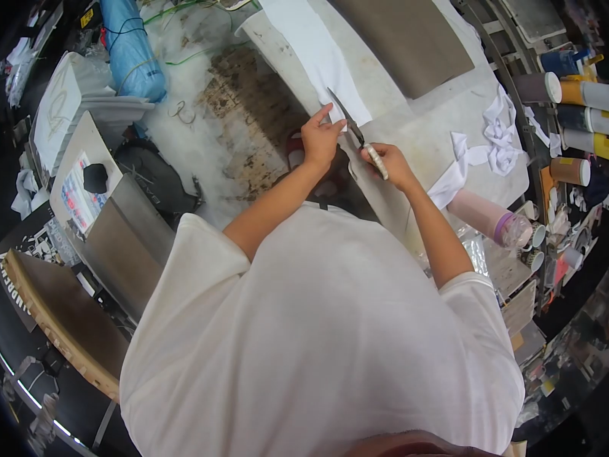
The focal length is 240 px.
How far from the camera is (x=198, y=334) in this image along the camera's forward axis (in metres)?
0.176

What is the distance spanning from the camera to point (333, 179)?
1.235 m

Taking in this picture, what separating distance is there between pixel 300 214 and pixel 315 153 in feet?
0.385

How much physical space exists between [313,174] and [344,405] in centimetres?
37.3

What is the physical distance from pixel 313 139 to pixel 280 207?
14.9 centimetres

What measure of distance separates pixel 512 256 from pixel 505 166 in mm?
380

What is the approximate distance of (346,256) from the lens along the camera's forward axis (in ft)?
1.084

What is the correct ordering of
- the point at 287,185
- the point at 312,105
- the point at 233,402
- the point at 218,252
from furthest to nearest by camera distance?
1. the point at 312,105
2. the point at 287,185
3. the point at 218,252
4. the point at 233,402

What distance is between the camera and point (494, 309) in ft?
0.870

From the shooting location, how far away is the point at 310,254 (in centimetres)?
31.3

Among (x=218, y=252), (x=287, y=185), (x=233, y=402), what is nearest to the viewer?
(x=233, y=402)

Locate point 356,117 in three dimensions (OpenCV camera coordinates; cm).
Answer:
(10.9, -23.6, 45.4)

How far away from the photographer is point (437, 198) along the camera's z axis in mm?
547

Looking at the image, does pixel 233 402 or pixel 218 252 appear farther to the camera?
pixel 218 252

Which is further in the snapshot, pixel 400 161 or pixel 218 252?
pixel 400 161

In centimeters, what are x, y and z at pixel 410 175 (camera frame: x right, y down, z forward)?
(21.2, -10.7, 43.3)

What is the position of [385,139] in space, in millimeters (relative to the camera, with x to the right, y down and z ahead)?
(188, -209, 504)

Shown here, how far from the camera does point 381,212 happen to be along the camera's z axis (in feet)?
1.891

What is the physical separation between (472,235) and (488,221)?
0.820 ft

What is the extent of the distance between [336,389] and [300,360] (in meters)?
0.039

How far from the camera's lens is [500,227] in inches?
13.80

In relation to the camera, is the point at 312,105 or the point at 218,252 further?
the point at 312,105

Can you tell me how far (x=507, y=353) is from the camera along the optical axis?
17.5 centimetres
